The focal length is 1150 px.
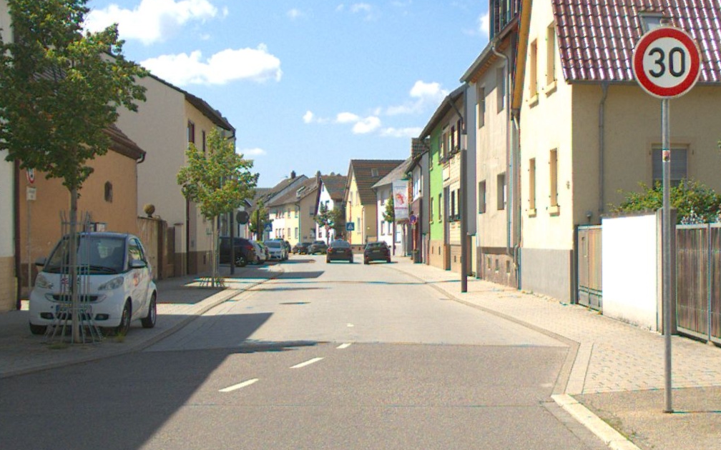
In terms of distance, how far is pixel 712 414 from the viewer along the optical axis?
9600mm

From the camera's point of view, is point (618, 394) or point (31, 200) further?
point (31, 200)

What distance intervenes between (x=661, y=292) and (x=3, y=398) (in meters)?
10.1

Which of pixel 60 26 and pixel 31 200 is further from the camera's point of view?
pixel 31 200

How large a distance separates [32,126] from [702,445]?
10.9 metres

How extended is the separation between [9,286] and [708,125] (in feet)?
51.3

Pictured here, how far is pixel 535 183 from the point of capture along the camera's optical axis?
1239 inches

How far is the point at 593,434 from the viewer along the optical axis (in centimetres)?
921

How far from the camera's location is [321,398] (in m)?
11.1

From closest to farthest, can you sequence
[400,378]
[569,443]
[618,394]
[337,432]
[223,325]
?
1. [569,443]
2. [337,432]
3. [618,394]
4. [400,378]
5. [223,325]

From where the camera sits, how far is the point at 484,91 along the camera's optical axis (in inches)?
1642

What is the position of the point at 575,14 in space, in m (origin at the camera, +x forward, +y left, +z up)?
(26.77, -5.01, 4.68)

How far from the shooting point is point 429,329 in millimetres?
18412

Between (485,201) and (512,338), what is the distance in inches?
983

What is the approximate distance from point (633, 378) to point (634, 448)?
12.3 ft

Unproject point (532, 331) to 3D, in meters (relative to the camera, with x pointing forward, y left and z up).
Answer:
(18.24, -2.74, -1.61)

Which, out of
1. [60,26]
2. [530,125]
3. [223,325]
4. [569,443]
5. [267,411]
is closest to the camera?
[569,443]

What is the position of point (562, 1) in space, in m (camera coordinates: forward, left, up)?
(26.92, -4.73, 4.98)

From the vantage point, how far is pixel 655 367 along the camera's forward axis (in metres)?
12.8

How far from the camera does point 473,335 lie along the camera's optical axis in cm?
1733

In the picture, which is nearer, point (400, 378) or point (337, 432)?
point (337, 432)

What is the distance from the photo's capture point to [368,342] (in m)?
16.0

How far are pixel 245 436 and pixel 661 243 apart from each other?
1028 cm
